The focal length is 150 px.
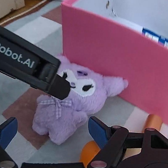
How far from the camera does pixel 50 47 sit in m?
0.27

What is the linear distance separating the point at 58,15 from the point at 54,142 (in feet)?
0.90

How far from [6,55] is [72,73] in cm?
12.4

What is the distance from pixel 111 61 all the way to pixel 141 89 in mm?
51

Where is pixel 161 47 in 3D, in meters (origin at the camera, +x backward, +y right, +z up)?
(-0.128, 0.073, 0.032)

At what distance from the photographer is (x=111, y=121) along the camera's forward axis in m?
0.20

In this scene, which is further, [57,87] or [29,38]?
[29,38]

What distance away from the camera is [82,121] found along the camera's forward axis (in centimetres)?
17.0

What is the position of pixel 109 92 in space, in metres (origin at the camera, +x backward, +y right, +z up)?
(-0.183, 0.031, -0.010)

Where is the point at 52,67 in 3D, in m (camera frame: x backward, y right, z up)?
(-0.091, -0.018, 0.010)

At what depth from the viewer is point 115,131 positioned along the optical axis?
0.316 ft

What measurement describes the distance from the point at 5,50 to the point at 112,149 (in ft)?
0.24

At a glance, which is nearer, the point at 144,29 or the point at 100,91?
the point at 100,91

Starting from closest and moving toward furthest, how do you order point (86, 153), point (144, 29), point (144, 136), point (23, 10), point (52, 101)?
point (144, 136), point (86, 153), point (52, 101), point (144, 29), point (23, 10)

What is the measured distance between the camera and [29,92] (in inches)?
8.26

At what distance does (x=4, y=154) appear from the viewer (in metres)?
0.06

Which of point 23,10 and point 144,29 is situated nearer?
point 144,29

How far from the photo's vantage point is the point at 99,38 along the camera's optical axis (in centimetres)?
16.3

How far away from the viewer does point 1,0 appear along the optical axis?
28.6 centimetres

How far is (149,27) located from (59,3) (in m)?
0.23

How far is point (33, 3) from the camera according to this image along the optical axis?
365 mm

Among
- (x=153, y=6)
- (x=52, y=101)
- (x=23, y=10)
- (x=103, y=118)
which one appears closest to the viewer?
(x=52, y=101)

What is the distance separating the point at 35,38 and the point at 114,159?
26.6 cm
